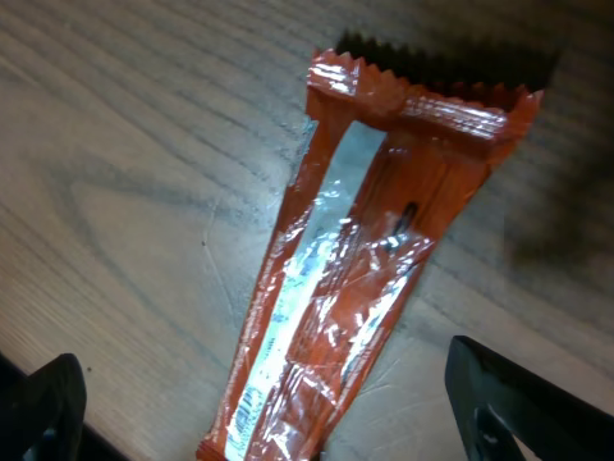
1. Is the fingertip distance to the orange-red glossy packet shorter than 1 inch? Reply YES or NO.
NO
